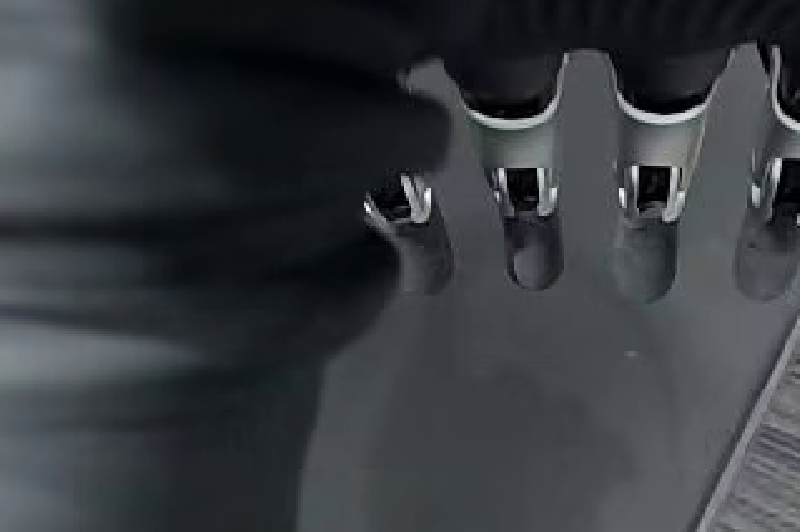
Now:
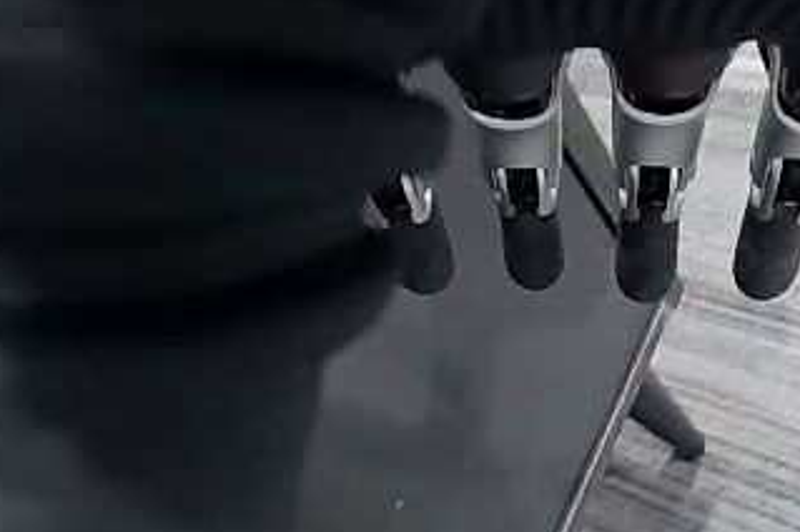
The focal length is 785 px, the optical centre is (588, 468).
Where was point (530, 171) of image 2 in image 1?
on the gripper
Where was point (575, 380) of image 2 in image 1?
hidden
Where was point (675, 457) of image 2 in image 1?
out of view
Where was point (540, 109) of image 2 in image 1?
on the gripper
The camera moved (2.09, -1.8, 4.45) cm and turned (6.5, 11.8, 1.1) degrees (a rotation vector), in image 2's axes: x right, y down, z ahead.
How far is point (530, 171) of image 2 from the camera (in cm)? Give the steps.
Same point in image 1: it moves with the camera, so can't triangulate
Depth by eye ≈ 14.9 cm
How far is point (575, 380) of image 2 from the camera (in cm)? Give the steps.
Same point in image 1: hidden, so can't triangulate
Depth by eye ≈ 36.6 cm
